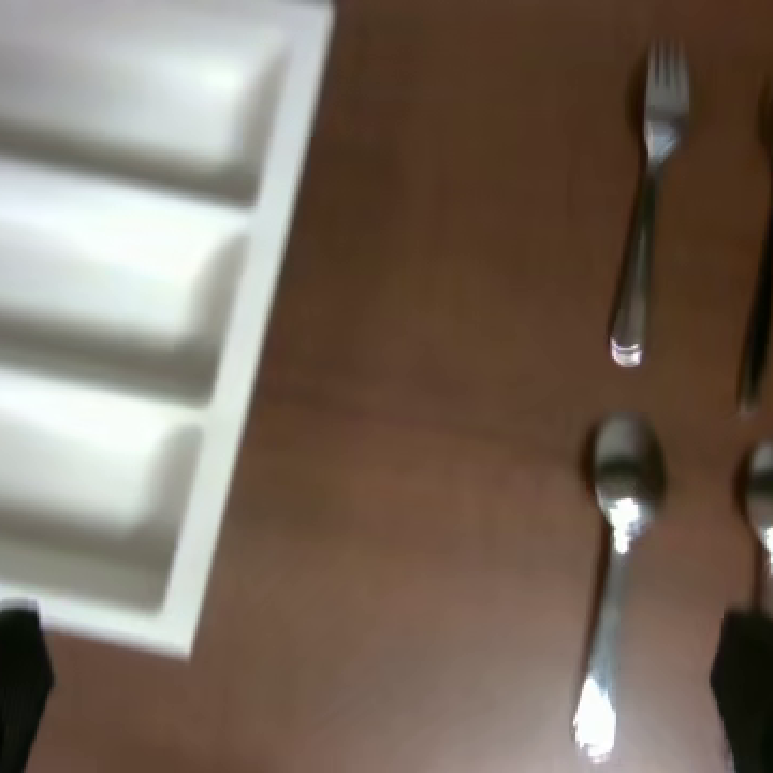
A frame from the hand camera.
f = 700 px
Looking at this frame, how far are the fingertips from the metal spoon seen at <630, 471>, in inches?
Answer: 12.9 inches
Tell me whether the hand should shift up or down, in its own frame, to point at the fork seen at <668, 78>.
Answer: up
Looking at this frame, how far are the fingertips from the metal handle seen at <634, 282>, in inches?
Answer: 14.0 inches
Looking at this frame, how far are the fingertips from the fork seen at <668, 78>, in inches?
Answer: 16.6 inches
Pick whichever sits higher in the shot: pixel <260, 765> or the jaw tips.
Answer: the jaw tips
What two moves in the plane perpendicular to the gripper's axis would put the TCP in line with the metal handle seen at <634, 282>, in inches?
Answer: right: 5.8 inches, then down: 1.7 inches
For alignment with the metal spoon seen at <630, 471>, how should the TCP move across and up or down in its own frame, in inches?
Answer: right: 5.6 inches, then down: 5.3 inches
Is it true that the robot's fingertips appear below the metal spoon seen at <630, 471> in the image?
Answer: yes
